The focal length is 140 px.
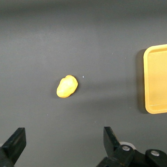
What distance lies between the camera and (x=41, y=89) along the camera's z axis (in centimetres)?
54.1

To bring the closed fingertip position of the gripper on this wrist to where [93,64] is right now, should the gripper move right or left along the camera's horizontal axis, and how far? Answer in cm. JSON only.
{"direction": "right", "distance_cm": 6.1}

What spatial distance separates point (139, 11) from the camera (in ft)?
1.675

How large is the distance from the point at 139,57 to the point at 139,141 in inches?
14.42

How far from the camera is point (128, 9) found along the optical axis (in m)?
0.506

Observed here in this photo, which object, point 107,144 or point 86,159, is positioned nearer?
point 107,144

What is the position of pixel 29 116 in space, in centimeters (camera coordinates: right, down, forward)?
(-23.0, 13.9, 55.8)

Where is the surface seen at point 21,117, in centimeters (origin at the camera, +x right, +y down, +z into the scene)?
(-26.6, 14.7, 55.7)

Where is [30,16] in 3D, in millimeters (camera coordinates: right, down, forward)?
(-197, -248, 487)

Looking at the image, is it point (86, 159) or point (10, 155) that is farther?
point (86, 159)

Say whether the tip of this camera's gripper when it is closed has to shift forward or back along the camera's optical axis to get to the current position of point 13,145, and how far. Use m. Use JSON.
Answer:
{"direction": "back", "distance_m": 0.047}

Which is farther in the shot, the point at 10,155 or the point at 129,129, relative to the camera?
the point at 129,129

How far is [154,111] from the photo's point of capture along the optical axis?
0.559 meters

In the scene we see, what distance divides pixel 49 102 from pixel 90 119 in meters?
0.188

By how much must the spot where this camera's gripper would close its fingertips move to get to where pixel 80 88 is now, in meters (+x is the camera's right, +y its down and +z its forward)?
(0.011, -0.044, 0.389)

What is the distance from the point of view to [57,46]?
0.514 m

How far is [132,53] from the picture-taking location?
1.756 ft

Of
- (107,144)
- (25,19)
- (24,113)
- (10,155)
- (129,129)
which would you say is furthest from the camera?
(129,129)

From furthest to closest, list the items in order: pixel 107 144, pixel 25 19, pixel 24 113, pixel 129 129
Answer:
pixel 129 129 → pixel 24 113 → pixel 25 19 → pixel 107 144

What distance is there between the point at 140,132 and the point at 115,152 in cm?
57.2

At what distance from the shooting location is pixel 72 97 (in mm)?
556

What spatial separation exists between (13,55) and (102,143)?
0.529m

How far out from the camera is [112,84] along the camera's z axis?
0.555 m

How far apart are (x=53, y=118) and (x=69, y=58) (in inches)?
10.29

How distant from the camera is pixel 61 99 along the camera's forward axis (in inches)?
21.84

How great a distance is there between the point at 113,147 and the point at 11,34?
1.770ft

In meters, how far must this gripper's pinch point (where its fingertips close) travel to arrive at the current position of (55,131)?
0.454
